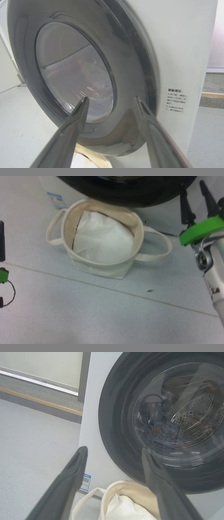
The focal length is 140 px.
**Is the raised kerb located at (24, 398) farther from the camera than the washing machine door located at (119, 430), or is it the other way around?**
raised kerb

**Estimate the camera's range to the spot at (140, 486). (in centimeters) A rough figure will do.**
45

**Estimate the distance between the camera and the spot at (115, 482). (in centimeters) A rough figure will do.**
46

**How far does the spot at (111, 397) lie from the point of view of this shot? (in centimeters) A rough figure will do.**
33

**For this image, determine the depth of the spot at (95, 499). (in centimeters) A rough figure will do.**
62

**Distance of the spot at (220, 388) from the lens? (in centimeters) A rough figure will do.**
32

